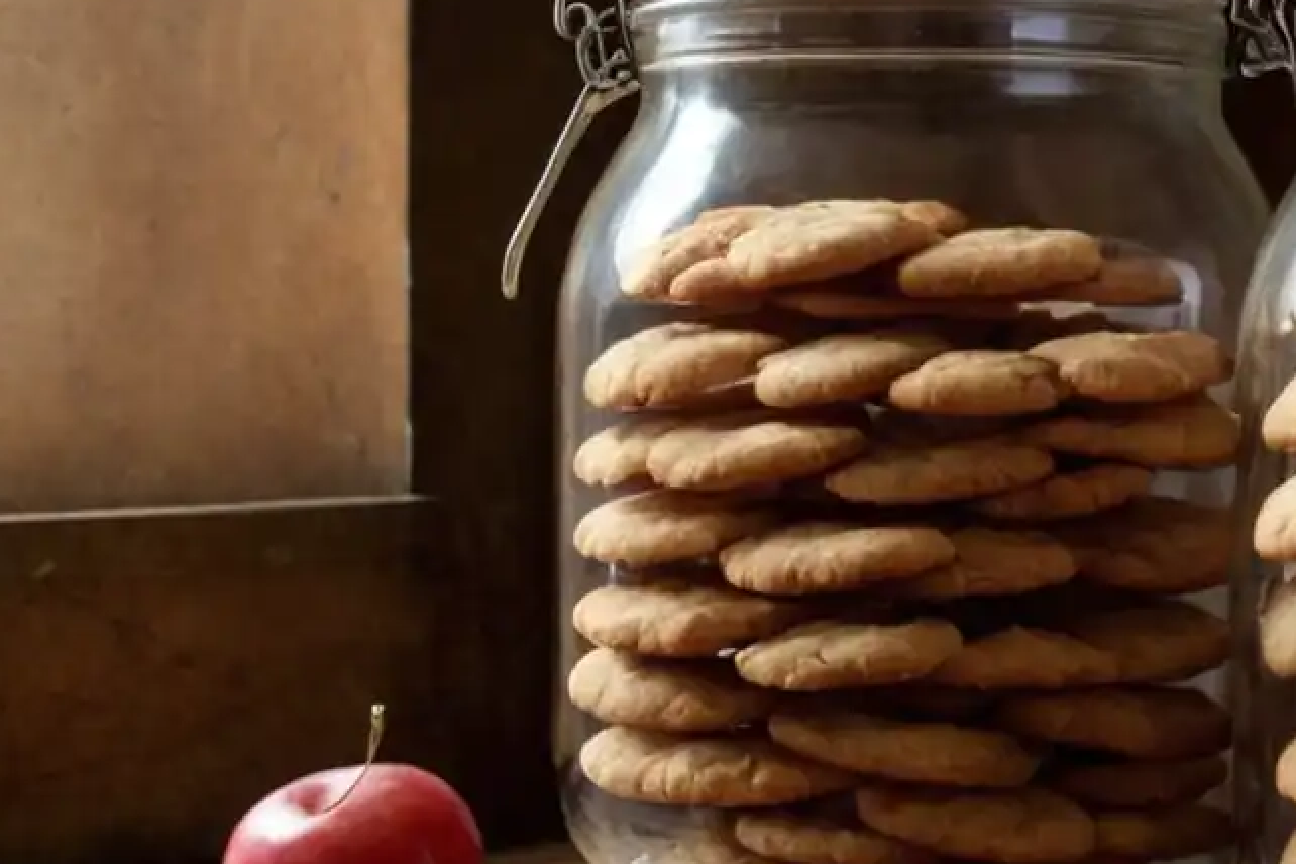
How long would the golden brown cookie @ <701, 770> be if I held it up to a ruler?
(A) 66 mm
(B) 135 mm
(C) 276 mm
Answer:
A
